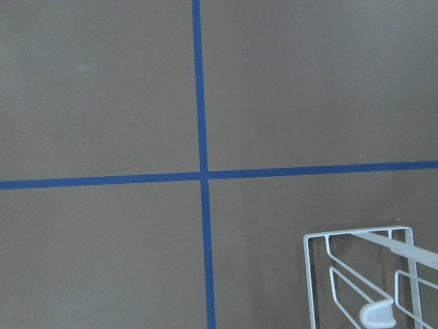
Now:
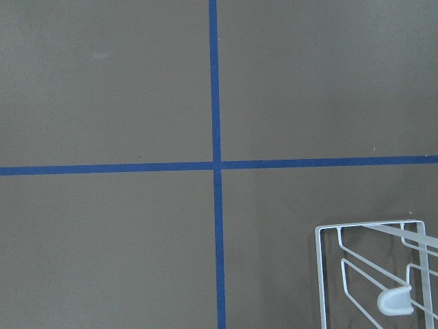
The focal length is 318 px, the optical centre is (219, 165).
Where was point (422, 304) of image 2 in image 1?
[412, 312]
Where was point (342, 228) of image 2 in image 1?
[330, 236]
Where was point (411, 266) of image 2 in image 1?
[400, 273]
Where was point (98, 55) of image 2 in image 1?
[83, 67]
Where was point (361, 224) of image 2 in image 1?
[349, 232]
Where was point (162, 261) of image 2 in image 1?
[151, 273]
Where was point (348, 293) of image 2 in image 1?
[337, 300]
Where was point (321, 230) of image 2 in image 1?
[309, 239]
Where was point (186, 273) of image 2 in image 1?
[175, 284]
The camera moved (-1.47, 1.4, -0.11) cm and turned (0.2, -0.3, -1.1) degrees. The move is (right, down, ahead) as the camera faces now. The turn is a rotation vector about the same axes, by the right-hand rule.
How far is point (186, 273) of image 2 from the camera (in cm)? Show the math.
Match in image 1: (175, 284)
Lens distortion: small
With the camera's turn undone = (175, 284) rotated by (-0.2, 0.3, 1.1) degrees = (174, 284)
Shift in x = 174 − 186 = -12 px
Pixels from centre = 174 − 219 = -45 px
Depth = (focal length × move right − pixels from centre × move ahead) ÷ shift = (318 × (-1.47) − (-45) × (-0.11)) ÷ (-12) = (-467.46 − 4.95) ÷ (-12) = -472.41 ÷ (-12) = 39.4 cm
